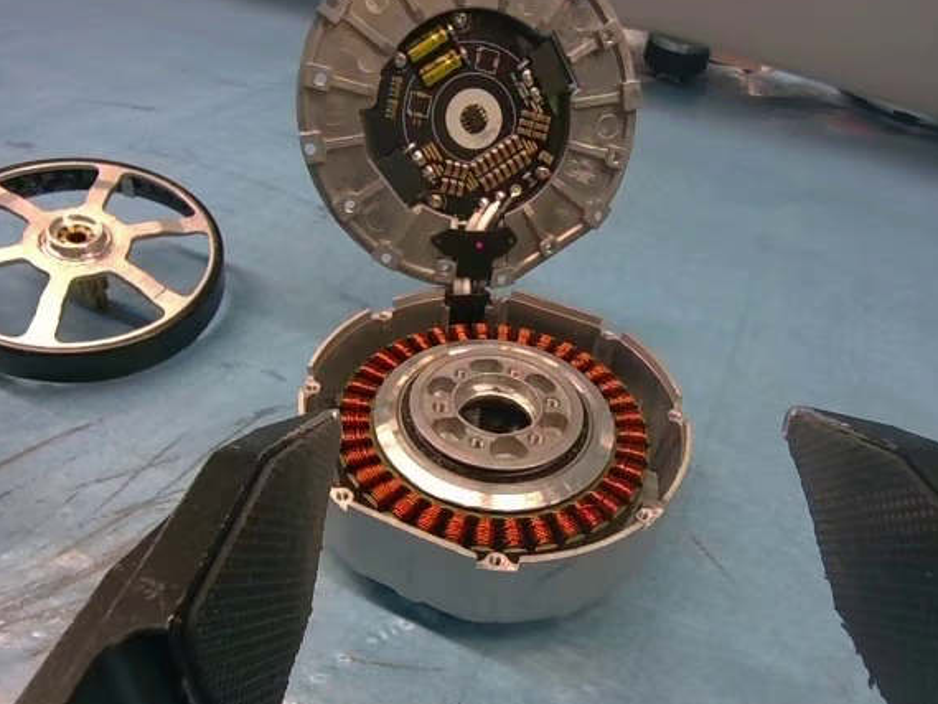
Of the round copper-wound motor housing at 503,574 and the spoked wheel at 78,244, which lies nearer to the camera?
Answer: the round copper-wound motor housing
